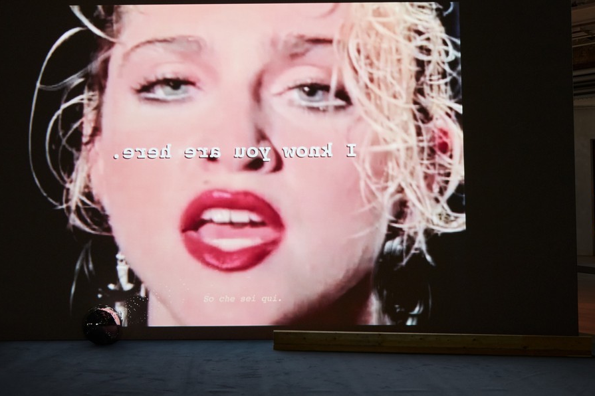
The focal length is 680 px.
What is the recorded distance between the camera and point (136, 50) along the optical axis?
7.00 metres

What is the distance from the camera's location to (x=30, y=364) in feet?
18.1

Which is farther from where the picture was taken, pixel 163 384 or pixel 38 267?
pixel 38 267

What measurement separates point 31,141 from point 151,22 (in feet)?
5.76

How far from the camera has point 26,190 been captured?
6767 mm

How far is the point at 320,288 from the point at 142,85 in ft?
9.10

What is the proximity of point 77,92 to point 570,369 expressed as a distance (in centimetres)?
531

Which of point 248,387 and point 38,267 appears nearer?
point 248,387

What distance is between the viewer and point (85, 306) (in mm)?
6729

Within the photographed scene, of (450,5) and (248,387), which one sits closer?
(248,387)

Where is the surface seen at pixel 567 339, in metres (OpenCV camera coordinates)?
(2.44, 1.30, 6.37)

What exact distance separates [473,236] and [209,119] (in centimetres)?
294

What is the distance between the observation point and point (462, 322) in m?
7.00

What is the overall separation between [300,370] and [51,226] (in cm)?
305

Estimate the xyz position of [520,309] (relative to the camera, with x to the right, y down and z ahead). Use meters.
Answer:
(2.23, 1.14, 7.05)

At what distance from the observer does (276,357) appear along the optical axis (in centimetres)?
602

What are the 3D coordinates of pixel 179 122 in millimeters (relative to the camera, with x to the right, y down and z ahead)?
(-1221, -773, 6926)

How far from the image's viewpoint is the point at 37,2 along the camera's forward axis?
6962 millimetres

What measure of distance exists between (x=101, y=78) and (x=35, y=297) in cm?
237

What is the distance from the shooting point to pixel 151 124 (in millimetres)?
6899

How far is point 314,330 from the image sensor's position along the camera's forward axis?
6.69 metres
